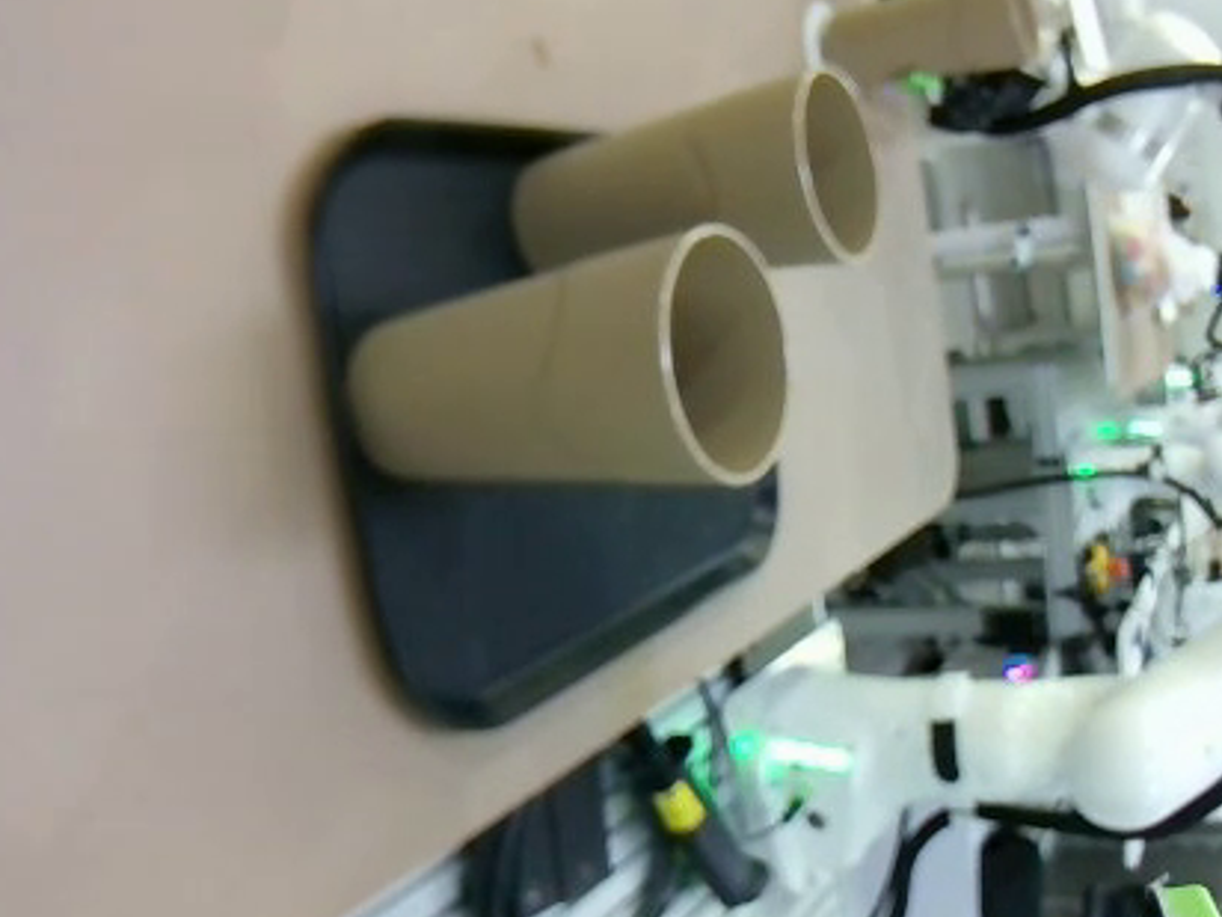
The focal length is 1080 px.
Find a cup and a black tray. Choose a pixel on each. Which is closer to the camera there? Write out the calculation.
Cup: pixel (624, 366), depth ≈ 32.3 cm
Black tray: pixel (511, 589), depth ≈ 48.7 cm
Comparison: 32.3 < 48.7
Answer: cup
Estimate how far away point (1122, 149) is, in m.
0.937
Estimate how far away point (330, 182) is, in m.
0.383
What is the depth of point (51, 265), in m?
0.288
